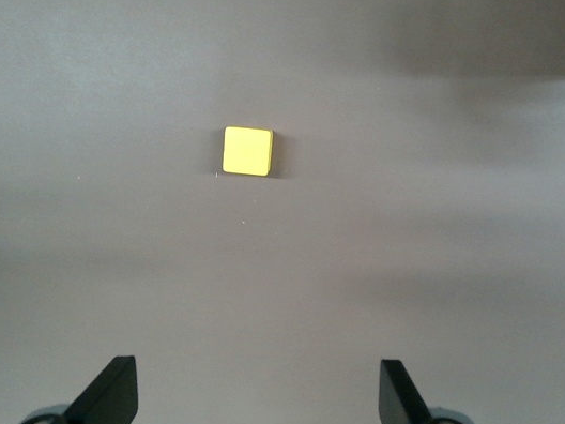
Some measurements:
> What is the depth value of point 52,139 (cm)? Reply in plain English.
From the lens, point 52,139 is about 50.8cm away.
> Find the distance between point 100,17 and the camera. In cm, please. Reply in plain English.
Point 100,17 appears at a camera distance of 47.7cm.
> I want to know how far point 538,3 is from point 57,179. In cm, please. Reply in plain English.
The actual distance between point 538,3 and point 57,179 is close to 60.2cm.
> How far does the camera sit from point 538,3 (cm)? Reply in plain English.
Point 538,3 sits 45.7cm from the camera.
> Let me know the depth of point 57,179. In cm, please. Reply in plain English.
The camera sees point 57,179 at a depth of 51.9cm.
